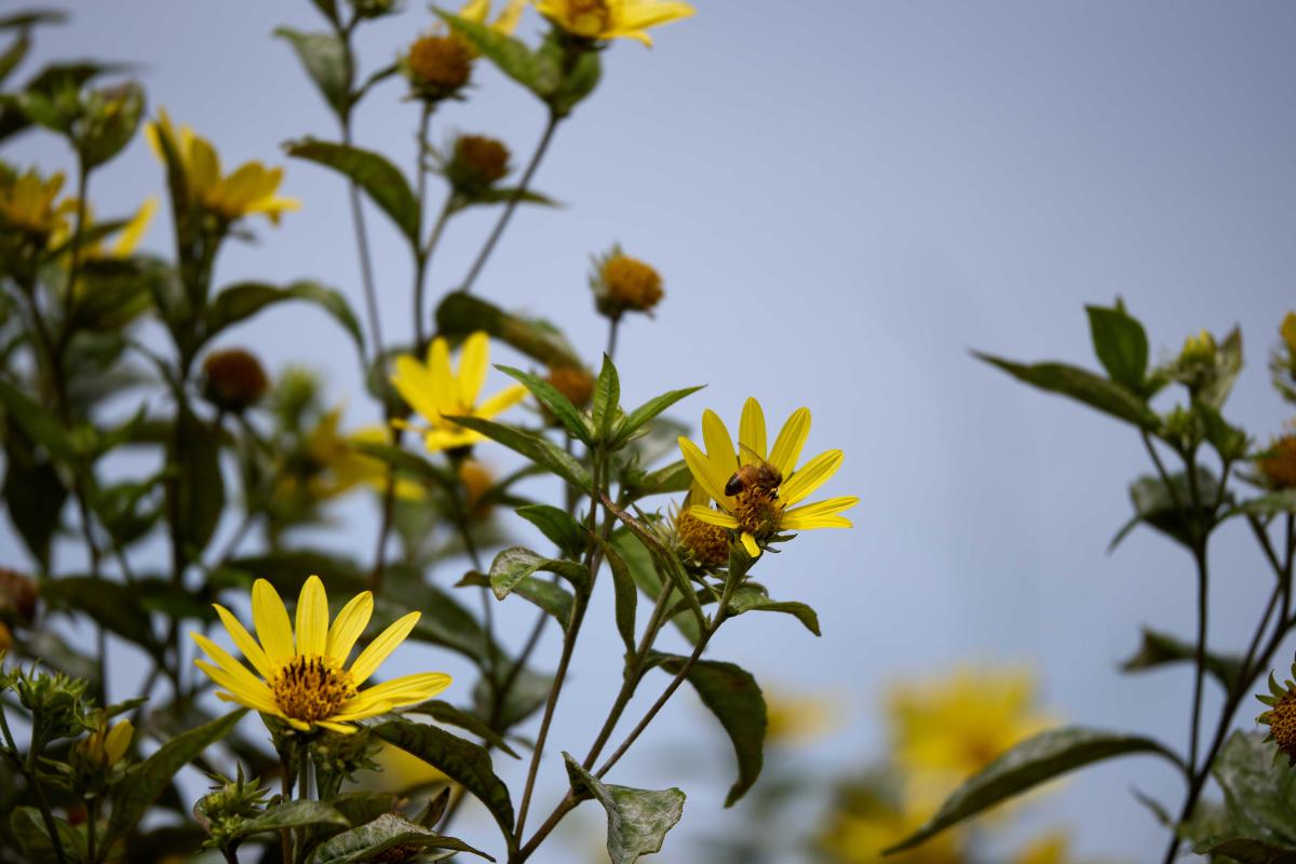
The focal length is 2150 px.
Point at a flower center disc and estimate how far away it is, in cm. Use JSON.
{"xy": [311, 688], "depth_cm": 51.0}
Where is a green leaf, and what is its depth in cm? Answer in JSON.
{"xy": [1030, 771], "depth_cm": 69.4}
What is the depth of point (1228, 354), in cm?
70.0
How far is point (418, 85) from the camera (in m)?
0.756
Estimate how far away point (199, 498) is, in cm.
83.3
